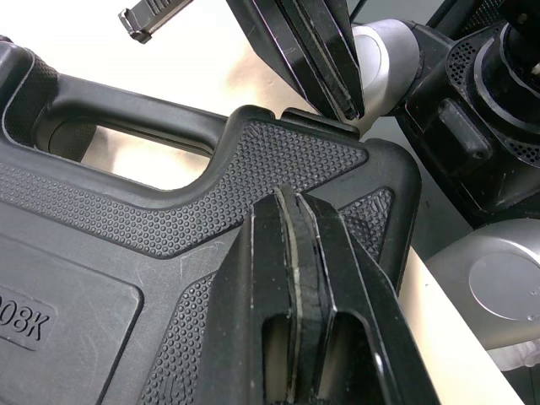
Taking the surface at x=265, y=210 as the closer one, how much farther is the surface at x=62, y=177? 57 millimeters
Tell me the distance from the viewpoint to the surface at x=278, y=173. 116 millimeters
Which is nearest the camera out of the surface at x=132, y=194 and the surface at x=176, y=353? The surface at x=176, y=353
From where this photo was taken, how far away is the surface at x=492, y=258? 256 millimeters
How far away from the viewer does the surface at x=167, y=359 sit? 105 millimeters
